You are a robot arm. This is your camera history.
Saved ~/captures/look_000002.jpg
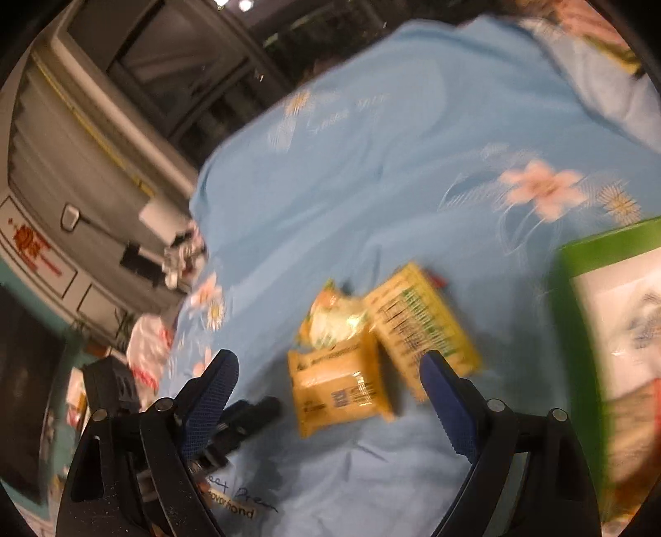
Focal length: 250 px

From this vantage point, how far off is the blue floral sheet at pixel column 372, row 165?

approx. 39.8 centimeters

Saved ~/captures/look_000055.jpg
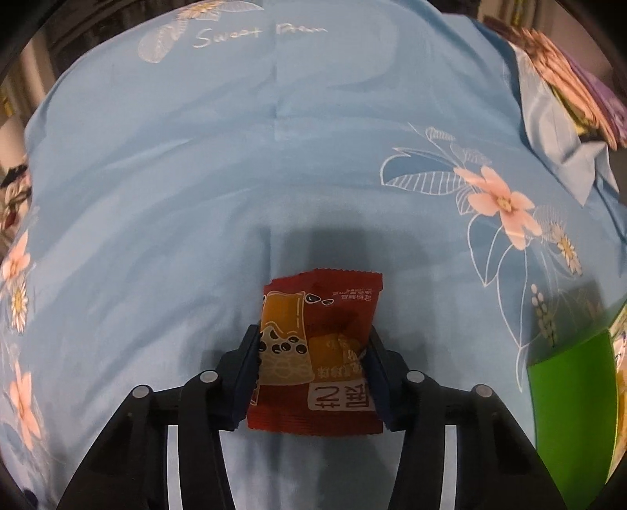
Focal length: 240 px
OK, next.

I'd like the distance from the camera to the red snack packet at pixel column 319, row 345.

approx. 10.1 centimeters

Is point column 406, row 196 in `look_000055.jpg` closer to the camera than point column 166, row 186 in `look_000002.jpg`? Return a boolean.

true

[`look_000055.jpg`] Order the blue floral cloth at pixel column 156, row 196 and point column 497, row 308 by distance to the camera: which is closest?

point column 497, row 308

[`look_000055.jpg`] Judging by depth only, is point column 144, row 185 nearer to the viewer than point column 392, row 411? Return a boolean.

false

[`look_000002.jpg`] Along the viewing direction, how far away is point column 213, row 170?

approx. 54.4 centimeters

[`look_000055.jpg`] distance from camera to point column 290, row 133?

approx. 20.5 centimeters

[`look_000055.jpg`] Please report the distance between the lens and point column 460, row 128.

approx. 23.7 centimeters

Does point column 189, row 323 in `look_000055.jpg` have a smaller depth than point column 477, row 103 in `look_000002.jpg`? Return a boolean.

true

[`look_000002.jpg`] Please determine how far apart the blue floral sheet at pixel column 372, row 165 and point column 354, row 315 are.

approx. 29.4 centimeters

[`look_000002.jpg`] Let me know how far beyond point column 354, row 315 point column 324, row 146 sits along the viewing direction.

approx. 20.4 centimeters

